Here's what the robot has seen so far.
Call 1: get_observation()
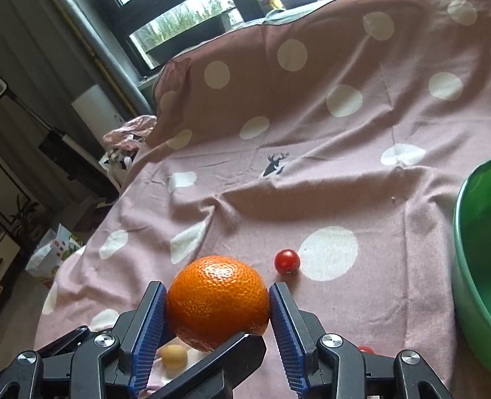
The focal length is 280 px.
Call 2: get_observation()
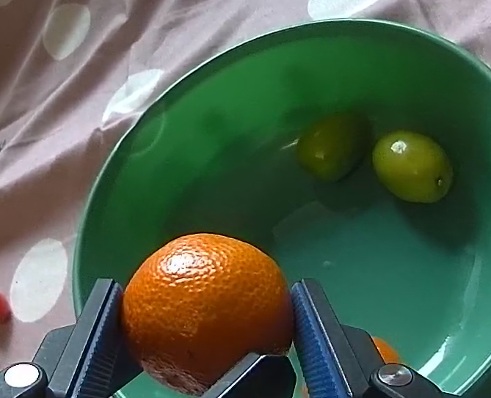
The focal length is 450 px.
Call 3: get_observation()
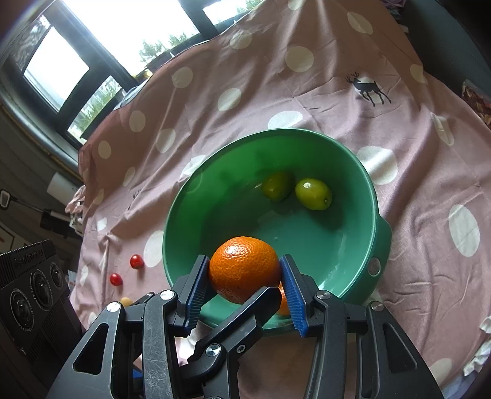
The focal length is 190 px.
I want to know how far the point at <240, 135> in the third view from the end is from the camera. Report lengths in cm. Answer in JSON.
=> {"estimate_cm": 56.8}
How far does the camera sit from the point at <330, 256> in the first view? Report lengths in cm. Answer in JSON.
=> {"estimate_cm": 28.1}
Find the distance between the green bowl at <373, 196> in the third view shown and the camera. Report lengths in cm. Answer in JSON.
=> {"estimate_cm": 11.5}
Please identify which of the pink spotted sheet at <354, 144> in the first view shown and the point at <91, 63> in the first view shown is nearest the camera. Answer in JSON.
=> {"estimate": "pink spotted sheet at <354, 144> in the first view shown"}
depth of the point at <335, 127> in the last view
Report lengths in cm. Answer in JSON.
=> {"estimate_cm": 26.3}
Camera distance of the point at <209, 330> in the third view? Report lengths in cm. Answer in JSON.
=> {"estimate_cm": 17.4}
